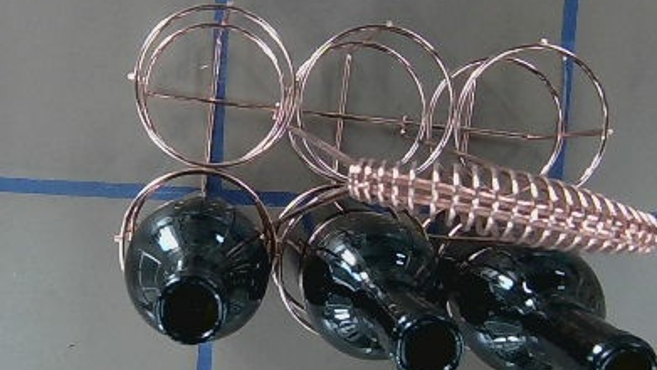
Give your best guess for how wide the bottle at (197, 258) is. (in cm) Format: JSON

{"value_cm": 7.1}

